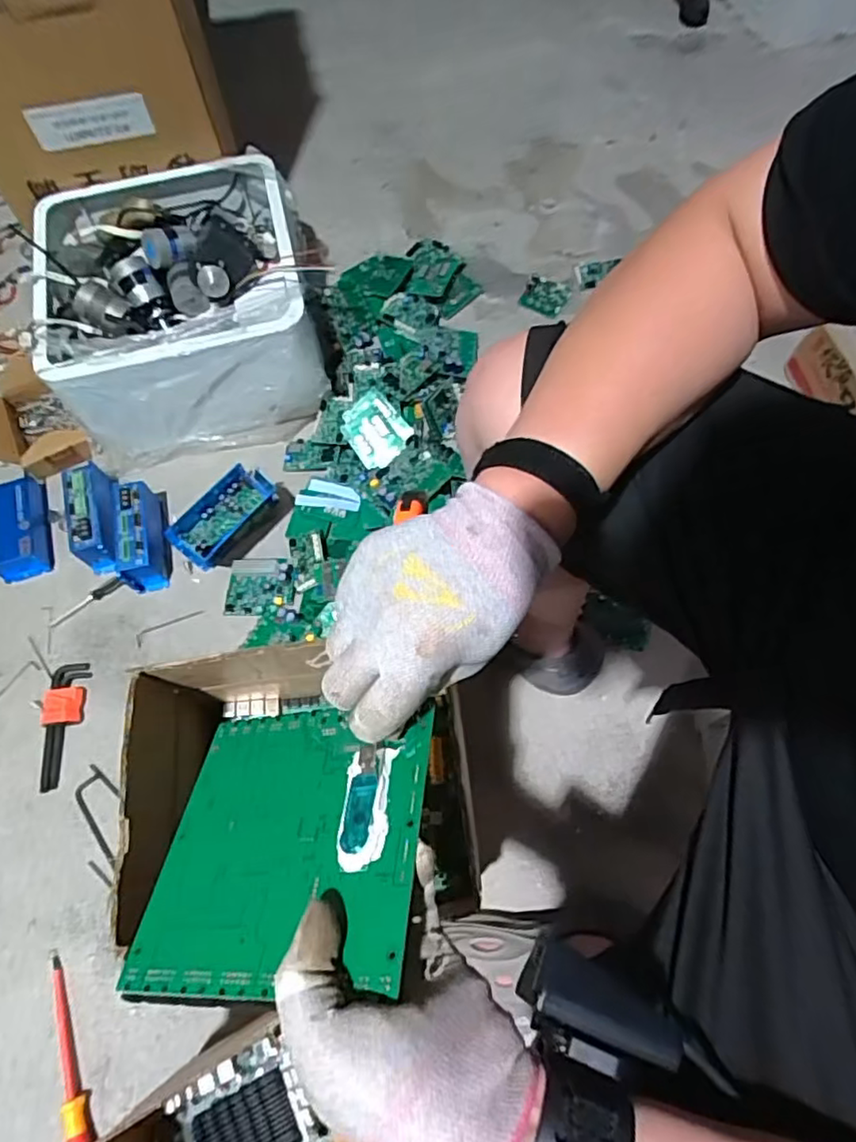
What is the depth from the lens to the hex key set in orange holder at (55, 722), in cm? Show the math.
Edges: (71, 664), (46, 793)
Physical size across the line of sight ≈ 18.4 cm
Size in the image = √((71 − 46)² + (793 − 664)²) = 131 px
Focal length ≈ 620 px
Distance = focal length × physical size / size in the image = 620 × 18.4 / 131 = 87.1 cm
